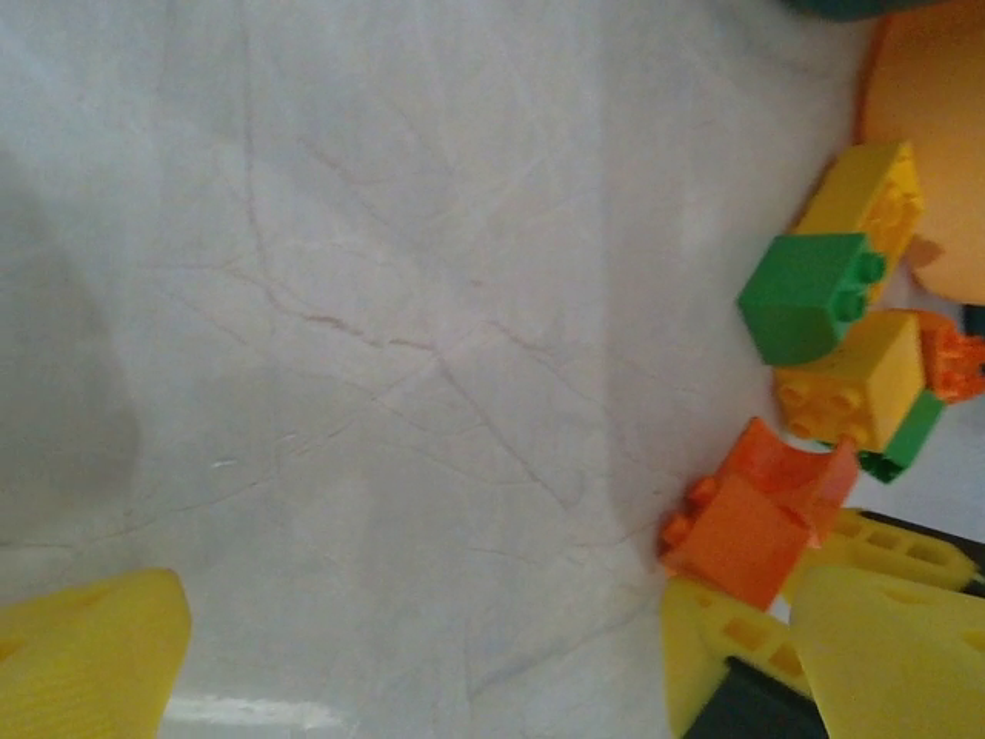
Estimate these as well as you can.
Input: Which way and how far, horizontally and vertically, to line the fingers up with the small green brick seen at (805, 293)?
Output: Right: 9.5 cm, up: 1.5 cm.
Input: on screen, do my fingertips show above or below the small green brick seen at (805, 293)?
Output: Below.
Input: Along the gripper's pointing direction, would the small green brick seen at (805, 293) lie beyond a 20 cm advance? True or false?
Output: False.
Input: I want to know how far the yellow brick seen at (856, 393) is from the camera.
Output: 19.3 cm.
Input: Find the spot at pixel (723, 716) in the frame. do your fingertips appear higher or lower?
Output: Higher.
